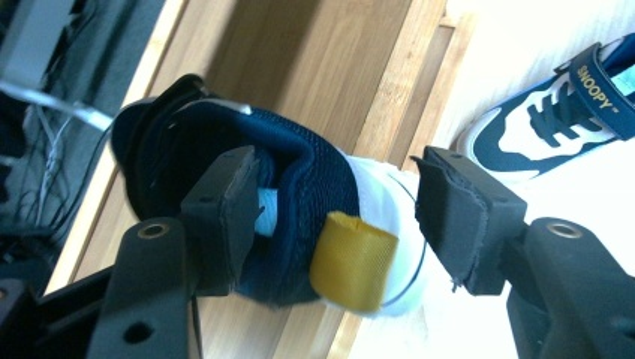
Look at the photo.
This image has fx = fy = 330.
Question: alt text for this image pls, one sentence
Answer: A black two-finger gripper over a navy and white shoe with a yellow tab, with another navy and white shoe off to the right.

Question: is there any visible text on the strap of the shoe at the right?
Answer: Yes, the strap has a word printed on it.

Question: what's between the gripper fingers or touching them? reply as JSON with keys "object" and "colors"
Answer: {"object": "shoe", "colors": ["navy blue", "white", "yellow"]}

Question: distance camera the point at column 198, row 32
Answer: About 273 mm.

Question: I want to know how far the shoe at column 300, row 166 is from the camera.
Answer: About 126 mm.

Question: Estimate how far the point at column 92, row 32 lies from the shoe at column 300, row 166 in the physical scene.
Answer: About 2319 mm.

